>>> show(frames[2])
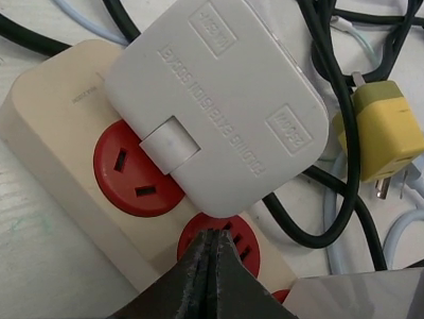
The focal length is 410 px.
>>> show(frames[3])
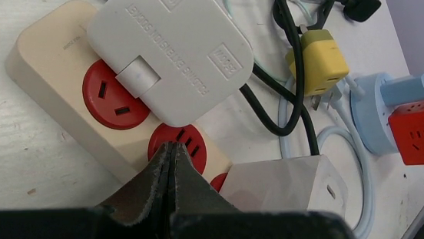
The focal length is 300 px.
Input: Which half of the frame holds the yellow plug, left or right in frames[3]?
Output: right
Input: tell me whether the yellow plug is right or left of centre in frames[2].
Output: right
